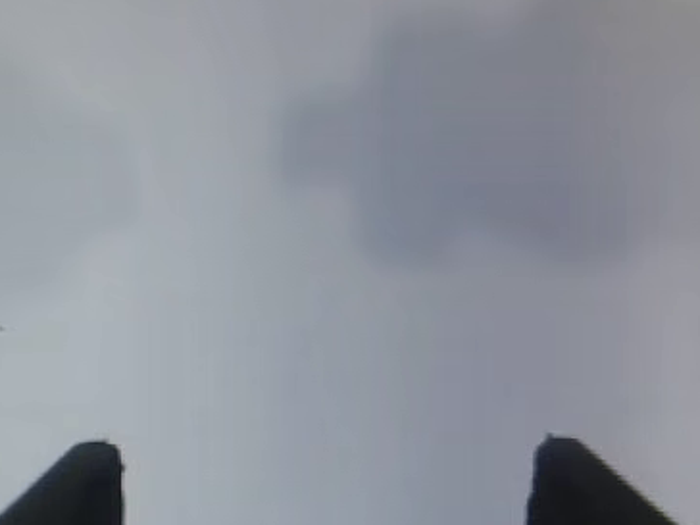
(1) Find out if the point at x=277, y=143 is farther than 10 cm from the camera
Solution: Yes
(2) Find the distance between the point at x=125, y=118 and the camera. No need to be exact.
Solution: ~25 cm
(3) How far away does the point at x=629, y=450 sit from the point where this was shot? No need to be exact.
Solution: ~27 cm
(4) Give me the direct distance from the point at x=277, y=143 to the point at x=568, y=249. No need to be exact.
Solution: ~8 cm
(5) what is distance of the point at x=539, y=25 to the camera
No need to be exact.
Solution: ~26 cm
